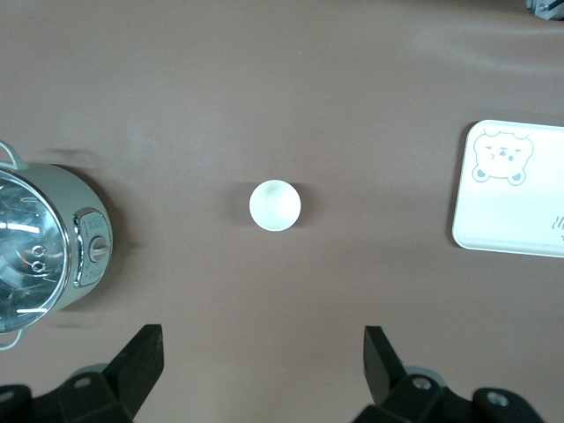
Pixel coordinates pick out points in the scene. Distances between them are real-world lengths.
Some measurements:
Input: How far is point x=542, y=20 from point x=18, y=30?
Output: 0.862 m.
Input: More than 1.1 m between the camera and point x=160, y=278? Reply YES or NO.
Output: NO.
Input: Need depth of point x=542, y=20 from the camera.
Output: 0.555 m.
